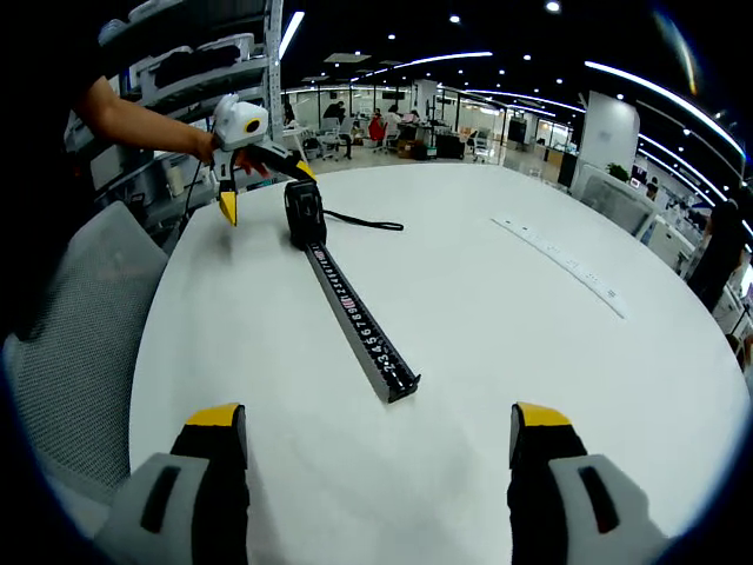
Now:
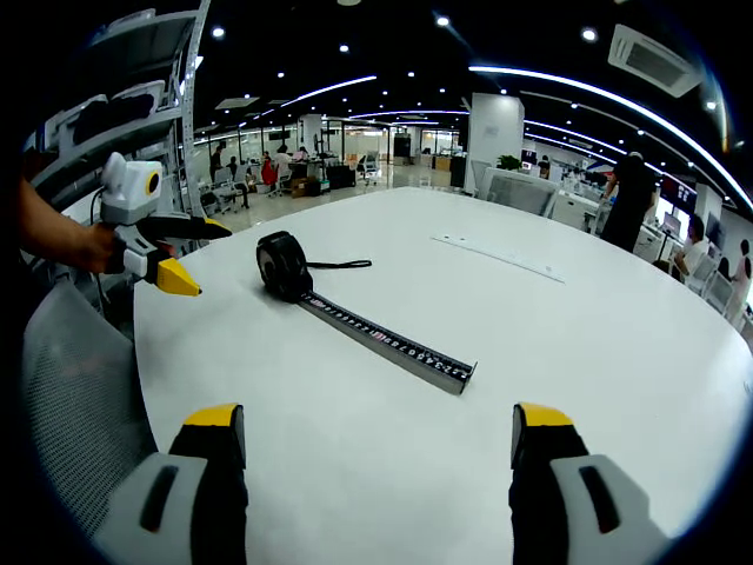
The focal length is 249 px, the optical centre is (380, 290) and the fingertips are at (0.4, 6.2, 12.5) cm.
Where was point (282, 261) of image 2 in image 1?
[296, 207]
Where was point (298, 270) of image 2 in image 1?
[311, 218]
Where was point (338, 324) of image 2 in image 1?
[324, 280]
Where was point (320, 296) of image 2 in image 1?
[326, 248]
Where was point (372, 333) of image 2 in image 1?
[343, 298]
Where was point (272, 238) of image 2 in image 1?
[295, 184]
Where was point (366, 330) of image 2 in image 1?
[341, 293]
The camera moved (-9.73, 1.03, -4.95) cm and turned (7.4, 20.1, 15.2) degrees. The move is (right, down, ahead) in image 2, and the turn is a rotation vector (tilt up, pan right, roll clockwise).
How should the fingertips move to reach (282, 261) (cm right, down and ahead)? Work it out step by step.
In image 1: (296, 207)
Lens distortion: small
Without the rotation = (296, 207) rotated by (-7.4, -20.1, -15.2) degrees = (166, 269)
Disparity in x = 166 − 282 = -116 px
Pixels from centre = 166 − 380 = -214 px
Depth = (focal length × move right − pixels from centre × move ahead) ÷ disparity = (249 × (-9.73) − (-214) × (-4.95)) ÷ (-116) = (-2422.77 − 1059.3) ÷ (-116) = -3482.07 ÷ (-116) = 30.0 cm
Right of the camera ≈ -12.5 cm
Down from the camera ≈ -3.7 cm
Offset = (right, down, depth) − fingertips = (-12.5, -3.7, 30.0) − (0.4, 6.2, 12.5) = (-12.9, -9.9, 17.5) cm
Between the fingers? no
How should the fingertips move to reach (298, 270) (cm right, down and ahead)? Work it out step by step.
In image 1: (311, 218)
Lens distortion: small
Without the rotation = (311, 218) rotated by (-7.4, -20.1, -15.2) degrees = (190, 278)
Disparity in x = 190 − 298 = -108 px
Pixels from centre = 190 − 380 = -190 px
Depth = (focal length × move right − pixels from centre × move ahead) ÷ disparity = (249 × (-9.73) − (-190) × (-4.95)) ÷ (-108) = (-2422.77 − 940.5) ÷ (-108) = -3363.27 ÷ (-108) = 31.1 cm
Right of the camera ≈ -10.7 cm
Down from the camera ≈ -2.7 cm
Offset = (right, down, depth) − fingertips = (-10.7, -2.7, 31.1) − (0.4, 6.2, 12.5) = (-11.1, -8.9, 18.6) cm
Between the fingers? no
